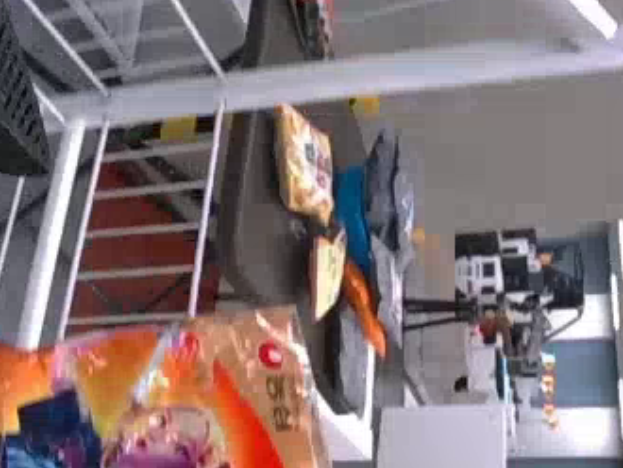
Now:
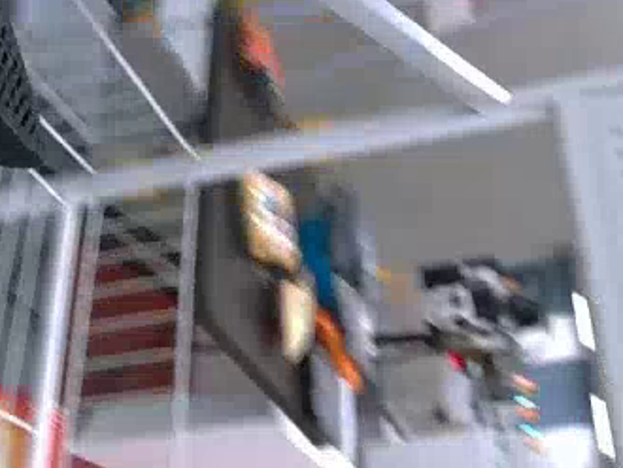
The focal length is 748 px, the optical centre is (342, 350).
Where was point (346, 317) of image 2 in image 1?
[377, 277]
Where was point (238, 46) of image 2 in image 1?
out of view
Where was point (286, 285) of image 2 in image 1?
[318, 240]
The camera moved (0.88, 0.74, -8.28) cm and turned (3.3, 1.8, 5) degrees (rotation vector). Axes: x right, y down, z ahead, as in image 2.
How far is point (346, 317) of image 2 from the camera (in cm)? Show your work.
Same point in image 1: (377, 277)
Lens distortion: small
With the camera's turn undone = (377, 277) rotated by (-3.3, -1.8, -5) degrees = (349, 319)
Shift in x = 349 - 346 = 3 px, too small to triangulate
Estimated depth ≈ 171.9 cm
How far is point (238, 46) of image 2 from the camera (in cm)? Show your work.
Same point in image 1: out of view, so can't triangulate
Estimated depth ≈ 150.9 cm
